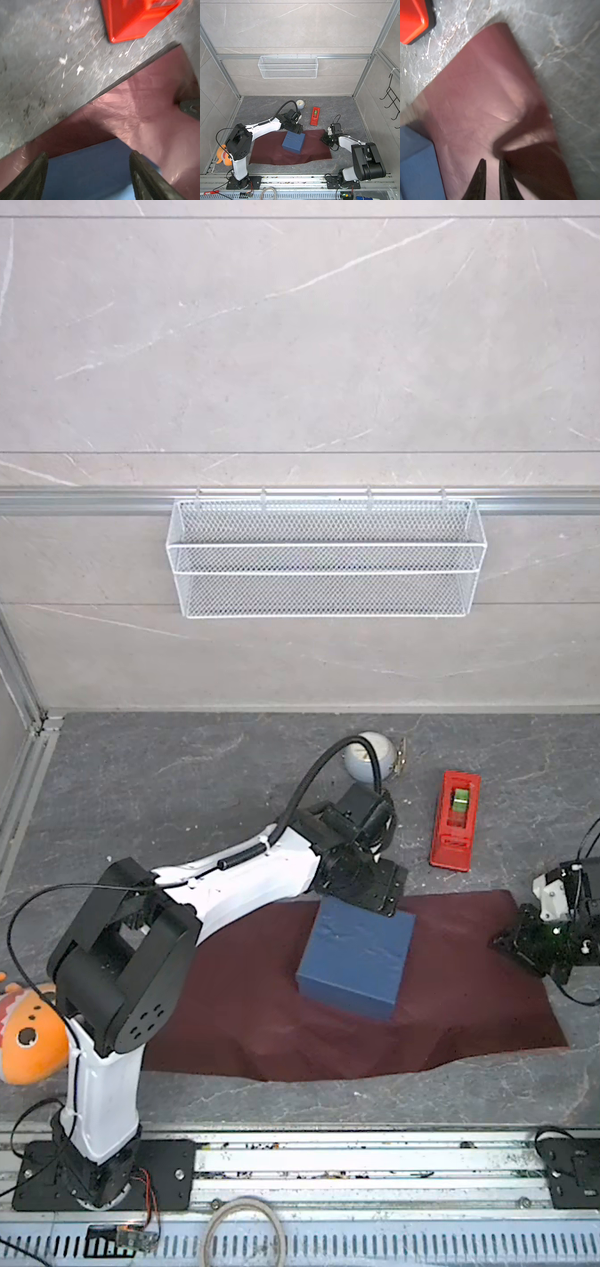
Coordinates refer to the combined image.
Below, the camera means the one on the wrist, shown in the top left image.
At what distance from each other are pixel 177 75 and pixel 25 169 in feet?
0.804

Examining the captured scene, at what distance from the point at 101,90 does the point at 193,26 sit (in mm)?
207

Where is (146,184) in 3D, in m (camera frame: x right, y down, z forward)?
(0.027, 0.046, 0.071)

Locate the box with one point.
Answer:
(90, 173)

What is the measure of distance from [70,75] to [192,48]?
225 mm

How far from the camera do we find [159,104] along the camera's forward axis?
0.657 ft

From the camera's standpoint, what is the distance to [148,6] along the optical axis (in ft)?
0.336

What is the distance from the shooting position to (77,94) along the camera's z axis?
0.496ft

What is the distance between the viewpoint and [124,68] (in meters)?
0.173

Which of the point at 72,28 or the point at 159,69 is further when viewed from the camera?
the point at 159,69

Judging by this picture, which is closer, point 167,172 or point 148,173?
point 148,173

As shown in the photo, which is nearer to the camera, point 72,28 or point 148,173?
point 148,173

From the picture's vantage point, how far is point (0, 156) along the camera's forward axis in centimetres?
12.5

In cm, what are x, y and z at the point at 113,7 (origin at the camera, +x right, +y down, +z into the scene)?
(1.5, -10.3, 13.0)

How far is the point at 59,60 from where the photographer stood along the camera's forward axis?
139mm

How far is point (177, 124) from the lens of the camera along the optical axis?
0.218m

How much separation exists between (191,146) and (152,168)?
218 mm

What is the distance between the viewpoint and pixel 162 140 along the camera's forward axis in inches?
8.22
